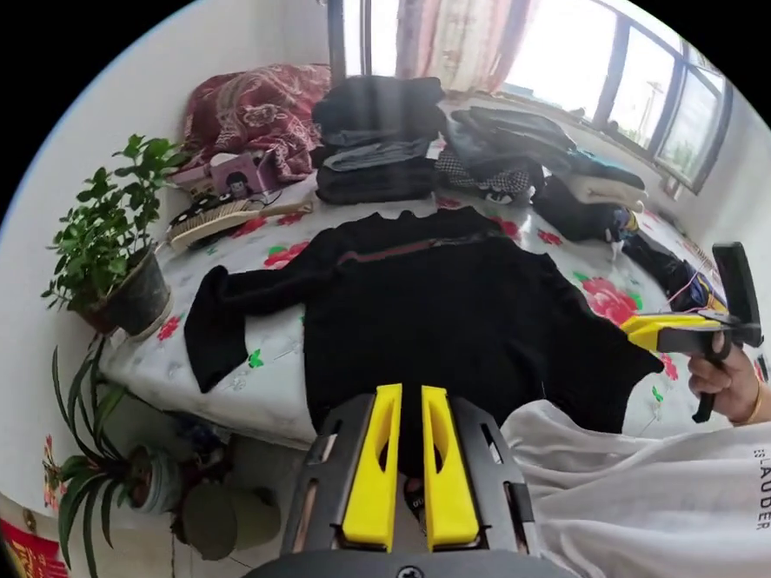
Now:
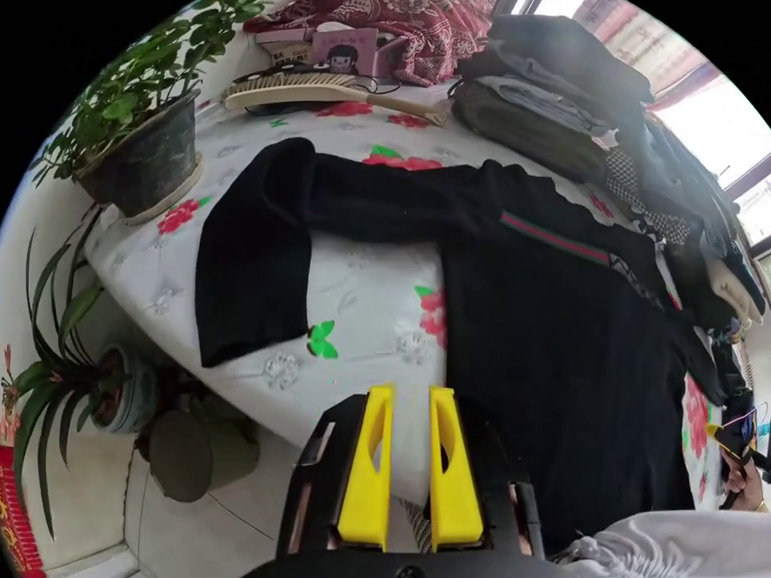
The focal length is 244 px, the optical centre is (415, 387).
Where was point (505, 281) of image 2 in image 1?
[344, 291]
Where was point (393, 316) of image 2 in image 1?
[287, 336]
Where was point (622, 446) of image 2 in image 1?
[477, 346]
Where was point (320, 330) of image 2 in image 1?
[254, 355]
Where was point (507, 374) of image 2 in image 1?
[354, 337]
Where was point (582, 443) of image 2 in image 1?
[427, 355]
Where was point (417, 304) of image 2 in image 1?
[300, 325]
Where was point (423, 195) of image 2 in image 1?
[287, 269]
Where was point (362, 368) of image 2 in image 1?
[275, 364]
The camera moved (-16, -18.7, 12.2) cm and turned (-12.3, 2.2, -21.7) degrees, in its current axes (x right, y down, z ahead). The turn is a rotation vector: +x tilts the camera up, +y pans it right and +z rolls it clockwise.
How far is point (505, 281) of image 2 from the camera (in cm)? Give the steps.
In image 1: (344, 291)
Lens distortion: too large to triangulate
Estimated depth ≈ 25.3 cm
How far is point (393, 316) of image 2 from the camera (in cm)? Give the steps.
In image 1: (287, 336)
Lens distortion: too large to triangulate
Estimated depth ≈ 23.8 cm
